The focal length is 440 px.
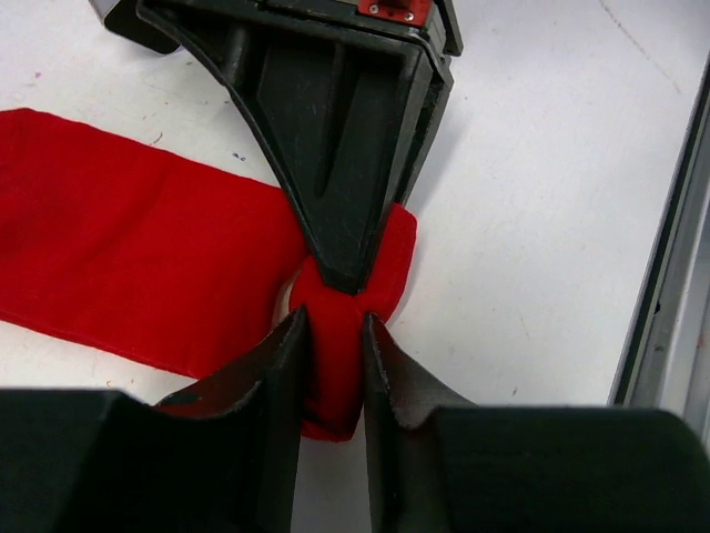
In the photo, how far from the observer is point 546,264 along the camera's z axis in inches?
7.38

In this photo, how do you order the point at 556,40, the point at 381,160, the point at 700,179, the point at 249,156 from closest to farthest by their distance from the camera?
the point at 381,160, the point at 249,156, the point at 700,179, the point at 556,40

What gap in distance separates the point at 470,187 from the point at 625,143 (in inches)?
3.78

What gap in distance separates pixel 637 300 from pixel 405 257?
0.362 feet

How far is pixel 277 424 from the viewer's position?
0.241 ft

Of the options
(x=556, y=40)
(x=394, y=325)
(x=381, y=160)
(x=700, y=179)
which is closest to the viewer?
(x=381, y=160)

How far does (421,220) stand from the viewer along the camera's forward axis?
0.189m

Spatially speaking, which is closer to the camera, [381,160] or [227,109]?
[381,160]

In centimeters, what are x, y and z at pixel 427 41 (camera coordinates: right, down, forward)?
(2.0, -6.3, 11.9)

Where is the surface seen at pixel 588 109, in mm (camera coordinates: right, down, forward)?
(128, -87, 233)

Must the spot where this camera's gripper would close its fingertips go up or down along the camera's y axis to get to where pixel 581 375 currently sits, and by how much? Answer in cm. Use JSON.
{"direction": "down", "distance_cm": 2.4}

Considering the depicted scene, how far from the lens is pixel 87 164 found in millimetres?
175

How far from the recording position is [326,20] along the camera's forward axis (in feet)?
0.403

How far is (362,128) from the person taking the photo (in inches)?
5.43

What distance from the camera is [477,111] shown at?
0.222 metres

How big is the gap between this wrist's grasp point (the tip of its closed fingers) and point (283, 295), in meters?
0.027

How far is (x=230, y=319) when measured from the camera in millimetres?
156

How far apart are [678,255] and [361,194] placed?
0.158 m

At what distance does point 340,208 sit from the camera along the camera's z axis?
145mm

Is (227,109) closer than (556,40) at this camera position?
Yes

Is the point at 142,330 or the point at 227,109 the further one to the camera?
the point at 227,109

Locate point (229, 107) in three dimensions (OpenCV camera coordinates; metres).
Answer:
(-0.059, -0.077, 0.204)

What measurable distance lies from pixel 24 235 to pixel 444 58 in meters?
0.162

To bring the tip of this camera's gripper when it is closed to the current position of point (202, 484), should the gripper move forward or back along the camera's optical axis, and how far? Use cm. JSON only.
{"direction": "back", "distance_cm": 10.1}

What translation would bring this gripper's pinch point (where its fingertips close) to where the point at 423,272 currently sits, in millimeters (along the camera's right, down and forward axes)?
(35, -16, 29)

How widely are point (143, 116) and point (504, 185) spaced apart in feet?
0.555

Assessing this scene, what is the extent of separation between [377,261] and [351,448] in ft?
0.210
